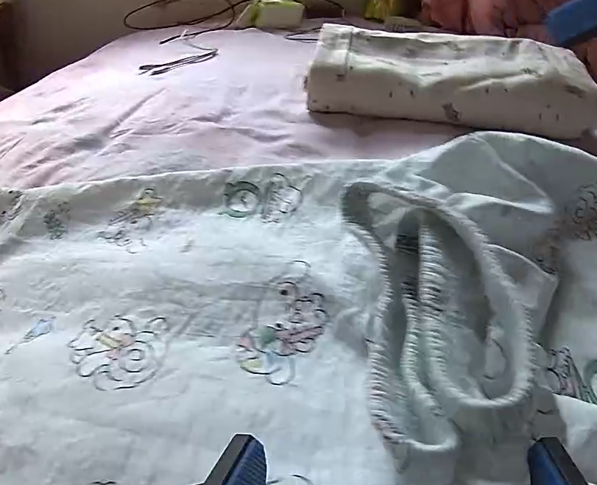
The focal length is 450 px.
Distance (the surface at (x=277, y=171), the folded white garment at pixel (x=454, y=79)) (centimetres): 23.7
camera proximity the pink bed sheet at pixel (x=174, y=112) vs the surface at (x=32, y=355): surface at (x=32, y=355)
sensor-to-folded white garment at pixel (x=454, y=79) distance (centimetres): 41.1
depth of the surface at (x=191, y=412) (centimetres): 15.5
